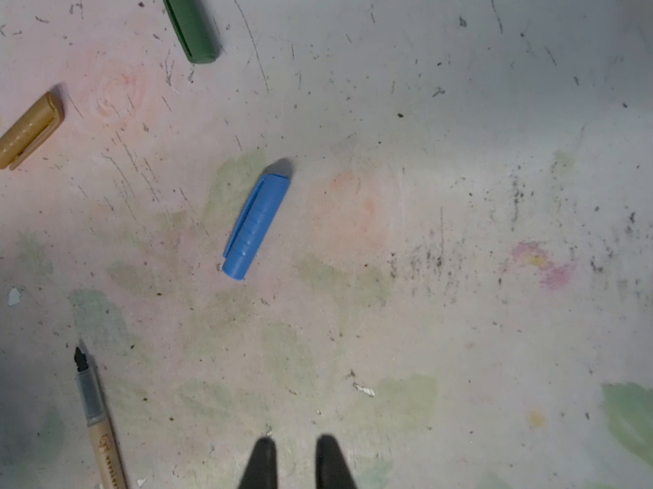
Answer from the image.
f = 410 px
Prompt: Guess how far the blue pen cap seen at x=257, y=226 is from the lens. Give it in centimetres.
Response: The blue pen cap seen at x=257, y=226 sits about 21.6 cm away.

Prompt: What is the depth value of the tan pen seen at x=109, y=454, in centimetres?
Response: That's 24.5 cm.

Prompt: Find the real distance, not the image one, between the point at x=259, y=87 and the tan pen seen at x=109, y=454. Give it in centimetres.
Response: 22.2 cm or so.

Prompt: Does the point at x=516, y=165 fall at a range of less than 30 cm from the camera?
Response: yes

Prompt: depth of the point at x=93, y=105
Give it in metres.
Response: It's 0.235 m away.

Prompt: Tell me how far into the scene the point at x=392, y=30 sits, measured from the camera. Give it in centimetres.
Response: Somewhere near 20.7 cm.

